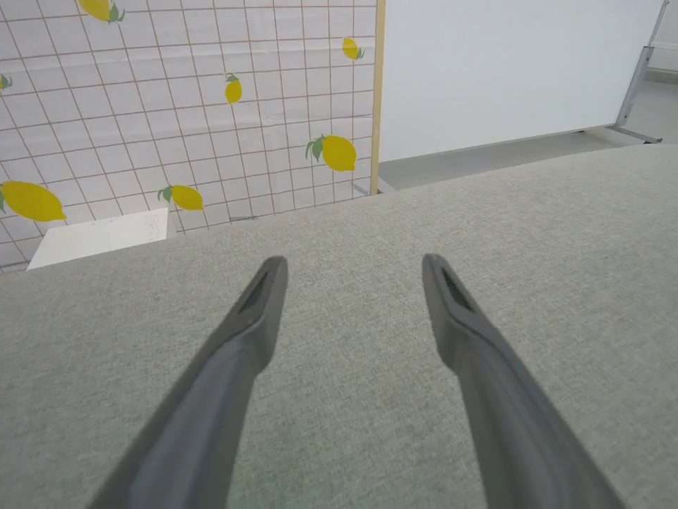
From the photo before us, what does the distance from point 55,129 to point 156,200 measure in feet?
0.636

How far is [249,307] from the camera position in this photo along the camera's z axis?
8.5cm

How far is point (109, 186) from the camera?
2.077 ft

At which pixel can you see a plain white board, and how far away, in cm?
(513, 71), 100.3 cm

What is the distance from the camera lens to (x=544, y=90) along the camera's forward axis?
1.087 m

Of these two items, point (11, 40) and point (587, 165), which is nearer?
point (587, 165)

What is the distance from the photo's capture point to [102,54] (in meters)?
0.516

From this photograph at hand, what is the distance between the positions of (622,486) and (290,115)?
0.695 meters

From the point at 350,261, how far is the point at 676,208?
26.8 centimetres

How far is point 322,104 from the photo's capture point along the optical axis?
685 mm

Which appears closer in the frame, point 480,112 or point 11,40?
point 11,40

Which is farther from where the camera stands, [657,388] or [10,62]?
[10,62]

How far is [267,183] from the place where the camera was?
74.1 centimetres

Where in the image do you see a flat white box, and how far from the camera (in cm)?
(96,237), 62.2 cm

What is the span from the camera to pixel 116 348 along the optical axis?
15.9 cm

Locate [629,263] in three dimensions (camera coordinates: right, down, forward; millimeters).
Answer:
(174, 5, 199)

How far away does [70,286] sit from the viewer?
19.9 cm

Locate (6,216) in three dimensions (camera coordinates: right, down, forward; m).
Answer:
(-0.593, -0.067, 0.597)

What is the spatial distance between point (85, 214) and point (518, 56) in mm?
1188
